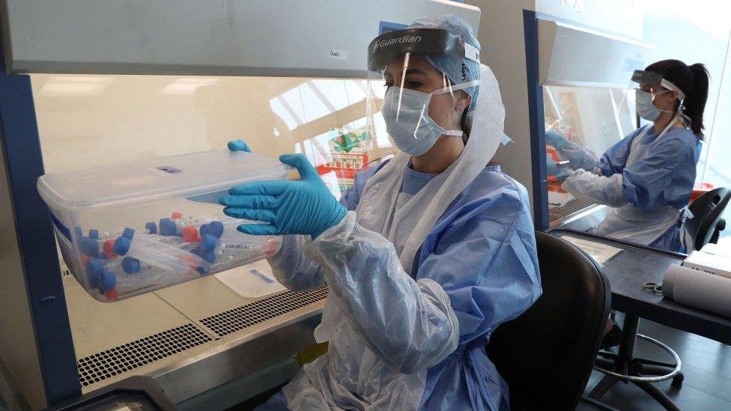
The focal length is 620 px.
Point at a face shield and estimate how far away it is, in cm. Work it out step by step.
Position in the image: (420, 87)
Edge pixels: (413, 28), (428, 150)
Size in the image = √((428 - 413)² + (150 - 28)²) = 123 px
Real size ≈ 23.5 cm
Distance = focal length × real size / size in the image = 620 × 23.5 / 123 = 118.5 cm
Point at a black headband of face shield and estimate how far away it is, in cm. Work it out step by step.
Position in the image: (416, 46)
Edge pixels: (368, 49), (472, 47)
Size in the image = √((472 - 368)² + (49 - 47)²) = 104 px
Real size ≈ 19.6 cm
Distance = focal length × real size / size in the image = 620 × 19.6 / 104 = 116.8 cm
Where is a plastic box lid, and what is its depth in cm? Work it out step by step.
Position in the image: (154, 180)
Edge pixels: (42, 193), (291, 168)
Size in the image = √((291 - 42)² + (193 - 168)²) = 250 px
Real size ≈ 38.8 cm
Distance = focal length × real size / size in the image = 620 × 38.8 / 250 = 96.2 cm
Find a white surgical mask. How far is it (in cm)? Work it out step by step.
Position in the image: (415, 118)
Edge pixels: (389, 134), (478, 80)
Size in the image = √((478 - 389)² + (134 - 80)²) = 104 px
Real size ≈ 20.0 cm
Distance = focal length × real size / size in the image = 620 × 20.0 / 104 = 119.2 cm
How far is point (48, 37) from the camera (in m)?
0.910
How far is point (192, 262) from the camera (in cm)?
98.8
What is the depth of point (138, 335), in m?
1.225
